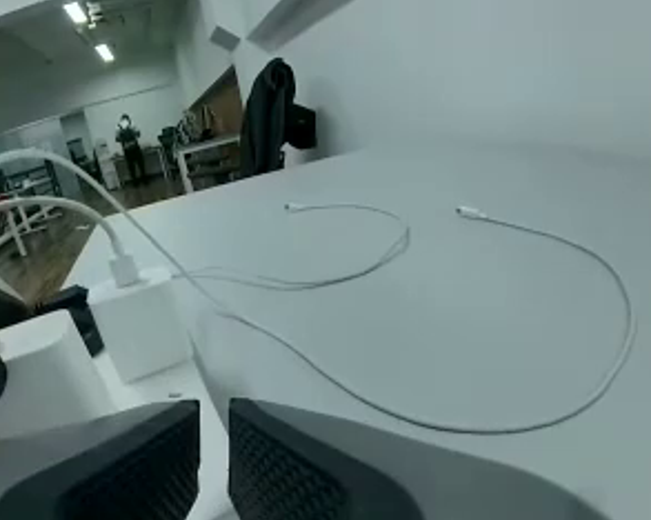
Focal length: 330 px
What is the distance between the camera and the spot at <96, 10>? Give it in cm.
295.7 cm
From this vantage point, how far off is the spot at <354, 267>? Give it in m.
0.331 m
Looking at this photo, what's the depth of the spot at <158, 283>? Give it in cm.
15.7 cm
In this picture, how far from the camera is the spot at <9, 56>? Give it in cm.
316.2 cm
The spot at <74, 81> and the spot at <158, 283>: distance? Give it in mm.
6110 mm
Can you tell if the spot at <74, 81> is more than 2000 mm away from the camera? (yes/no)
Yes
